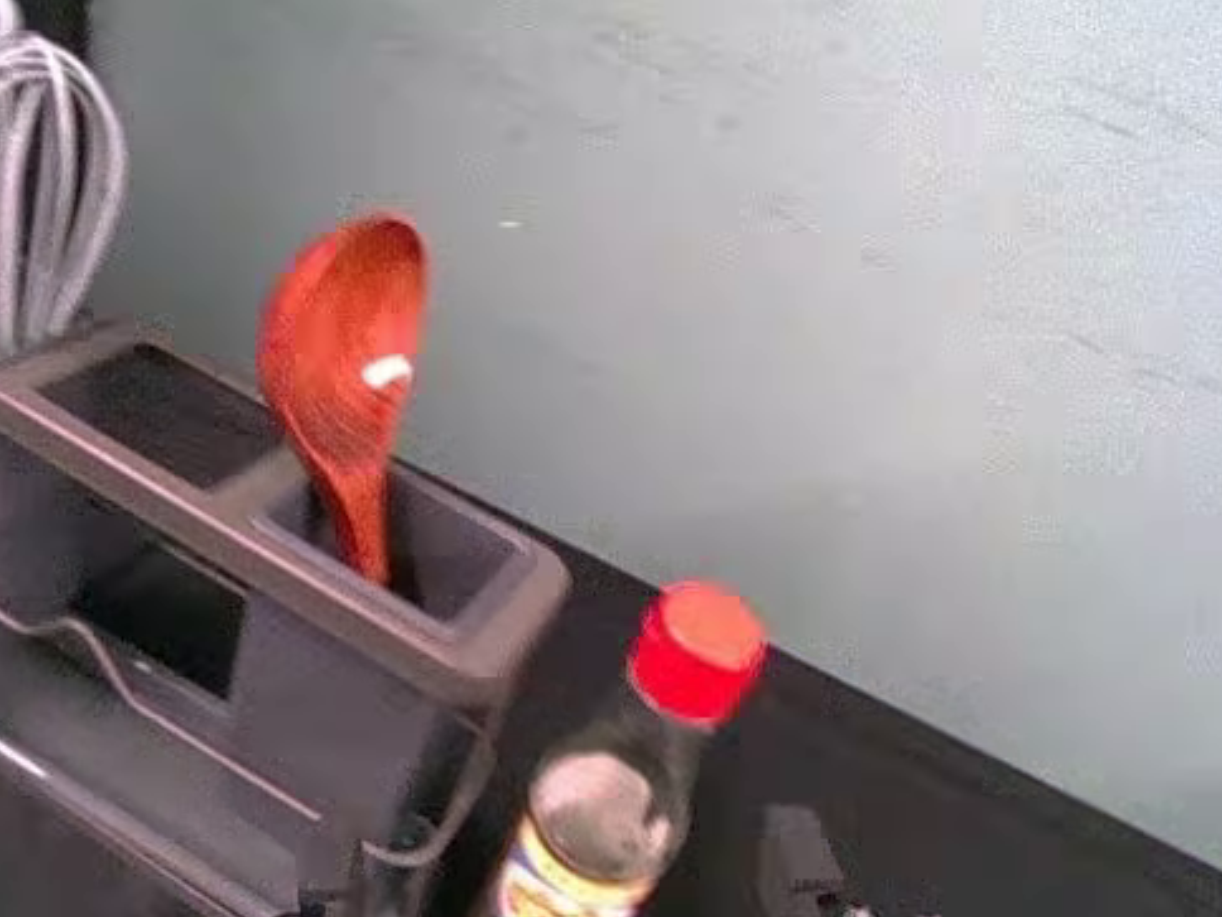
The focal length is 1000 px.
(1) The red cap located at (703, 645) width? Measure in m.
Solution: 0.031 m or so.
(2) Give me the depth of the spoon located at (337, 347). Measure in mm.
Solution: It's about 255 mm away.
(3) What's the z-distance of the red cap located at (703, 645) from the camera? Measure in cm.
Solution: About 25.4 cm.
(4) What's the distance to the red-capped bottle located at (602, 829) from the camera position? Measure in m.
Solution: Approximately 0.287 m.
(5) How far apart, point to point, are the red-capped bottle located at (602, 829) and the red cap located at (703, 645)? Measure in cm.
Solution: I get 7.1 cm.
